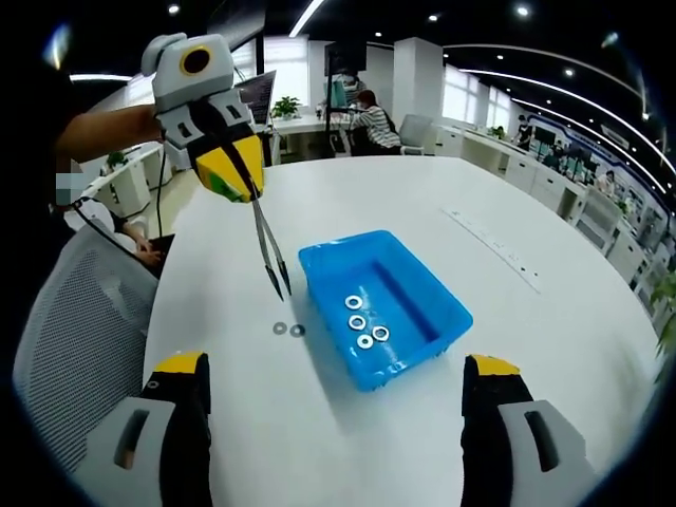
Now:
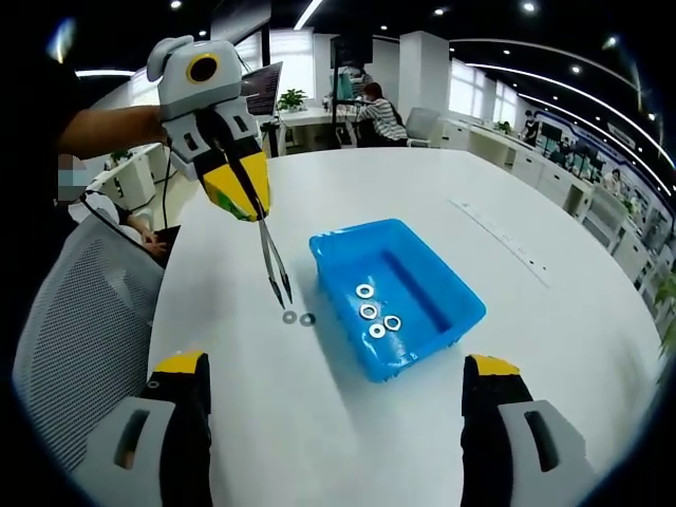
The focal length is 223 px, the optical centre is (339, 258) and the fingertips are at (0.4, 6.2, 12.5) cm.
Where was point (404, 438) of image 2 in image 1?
[393, 446]
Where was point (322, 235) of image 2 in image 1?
[312, 247]
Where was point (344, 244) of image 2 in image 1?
[334, 256]
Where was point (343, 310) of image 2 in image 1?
[332, 321]
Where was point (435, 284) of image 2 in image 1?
[423, 295]
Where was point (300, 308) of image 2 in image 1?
[290, 320]
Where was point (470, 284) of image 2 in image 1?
[457, 295]
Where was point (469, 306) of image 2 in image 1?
[456, 317]
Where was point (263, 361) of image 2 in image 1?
[255, 371]
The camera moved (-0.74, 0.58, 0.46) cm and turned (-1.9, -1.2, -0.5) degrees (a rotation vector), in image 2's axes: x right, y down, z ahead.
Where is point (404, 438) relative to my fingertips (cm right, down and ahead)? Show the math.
In image 1: (393, 446)
Lens distortion: too large to triangulate
Depth ≈ 13.4 cm
Right of the camera ≈ 5.3 cm
Down from the camera ≈ 15.0 cm
Offset = (right, down, depth) − fingertips = (5.3, 15.0, 13.4) − (0.4, 6.2, 12.5) = (4.9, 8.8, 0.9) cm
Is that point where the fingertips would close? no
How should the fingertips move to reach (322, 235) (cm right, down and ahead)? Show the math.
In image 1: (312, 247)
Lens distortion: small
With the camera's turn undone = (312, 247) rotated by (1.9, 1.2, 0.5) degrees = (317, 239)
Shift in x = 317 − 322 = -5 px, too small to triangulate
Depth ≈ 25.3 cm
Right of the camera = (x − centre x) × depth / focal length = (322 − 339) × 25.3 / 223 = -1.9 cm
Down from the camera = (y − centre y) × depth / focal length = (235 − 258) × 25.3 / 223 = -2.6 cm
Offset = (right, down, depth) − fingertips = (-1.9, -2.6, 25.3) − (0.4, 6.2, 12.5) = (-2.3, -8.8, 12.8) cm
Is that point where the fingertips would close? no
